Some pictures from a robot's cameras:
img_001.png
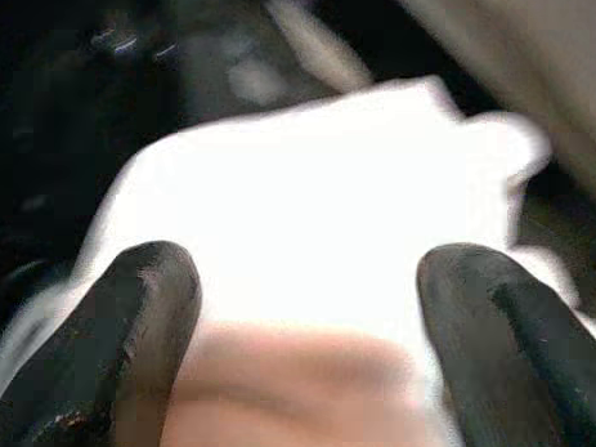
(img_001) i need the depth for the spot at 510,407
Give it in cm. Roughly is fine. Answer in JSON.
{"answer_cm": 7}

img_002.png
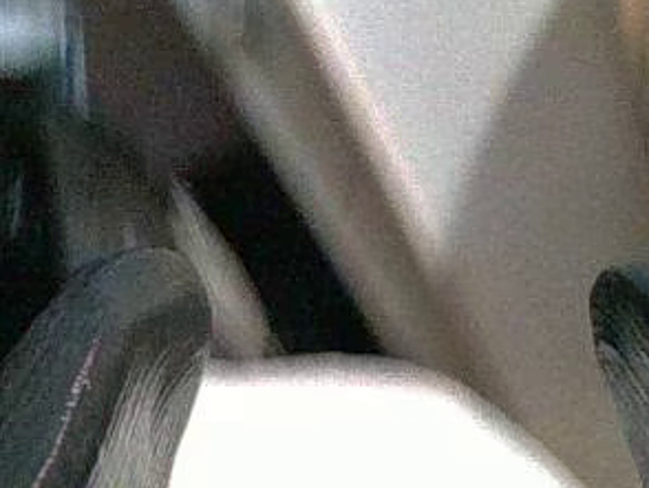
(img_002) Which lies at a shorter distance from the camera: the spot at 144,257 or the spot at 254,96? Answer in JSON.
{"answer": "spot at 144,257"}

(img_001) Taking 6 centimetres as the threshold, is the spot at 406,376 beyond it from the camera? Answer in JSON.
{"answer": true}

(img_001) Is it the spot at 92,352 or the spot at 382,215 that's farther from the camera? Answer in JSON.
{"answer": "spot at 382,215"}

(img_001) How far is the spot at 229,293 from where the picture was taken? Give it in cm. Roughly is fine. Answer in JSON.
{"answer_cm": 11}

